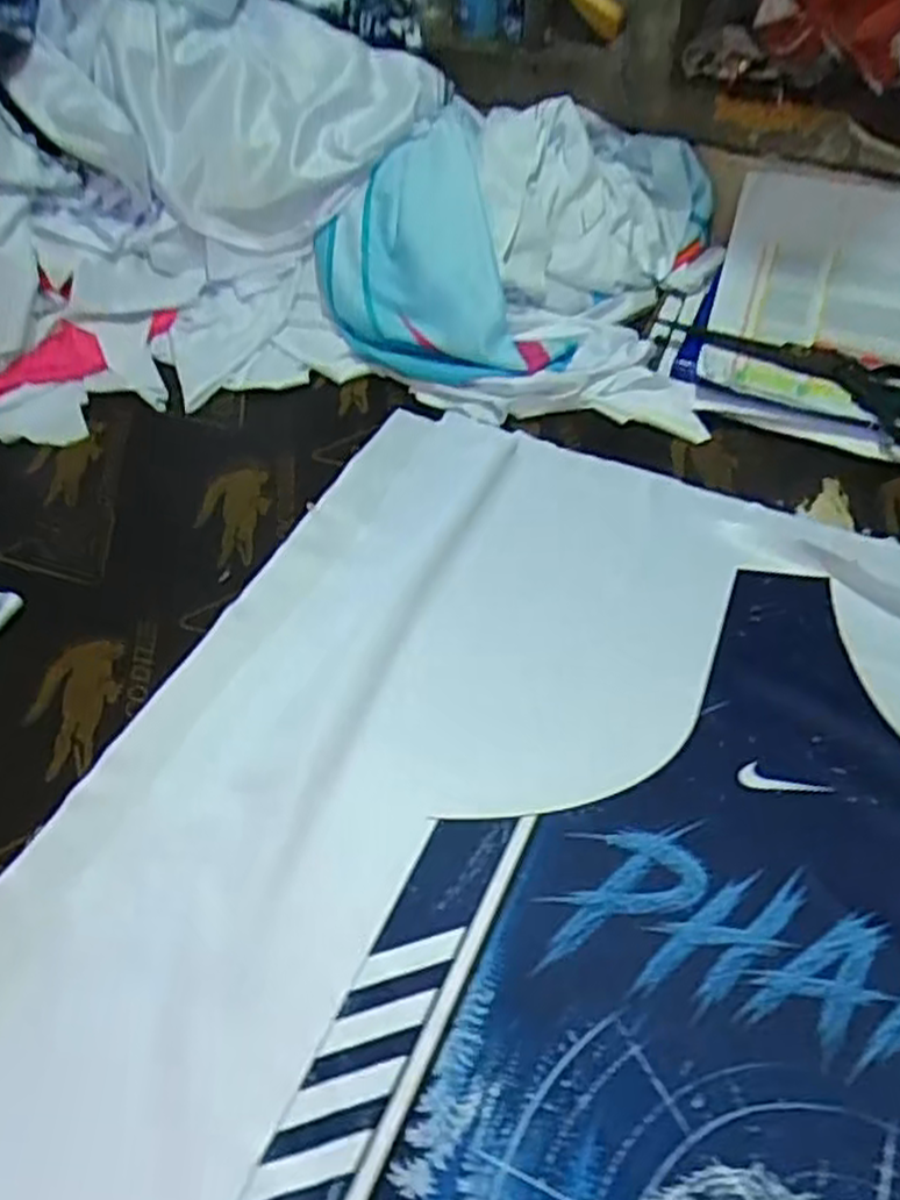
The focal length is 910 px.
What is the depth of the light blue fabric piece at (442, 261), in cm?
83.2
